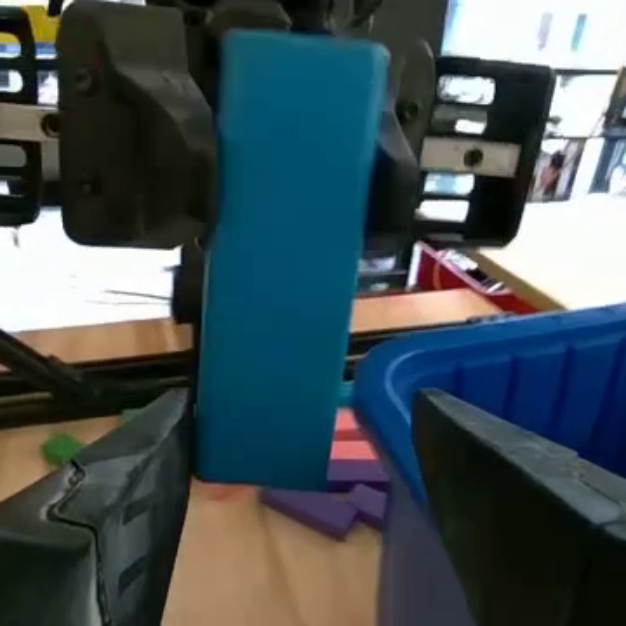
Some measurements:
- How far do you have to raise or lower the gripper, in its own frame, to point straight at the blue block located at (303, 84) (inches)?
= up: 2.3
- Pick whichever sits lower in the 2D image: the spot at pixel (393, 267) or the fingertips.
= the fingertips
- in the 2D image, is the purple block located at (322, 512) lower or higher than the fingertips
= lower
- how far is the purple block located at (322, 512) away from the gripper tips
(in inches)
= 13.6
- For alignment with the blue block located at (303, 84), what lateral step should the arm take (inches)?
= left: 0.1
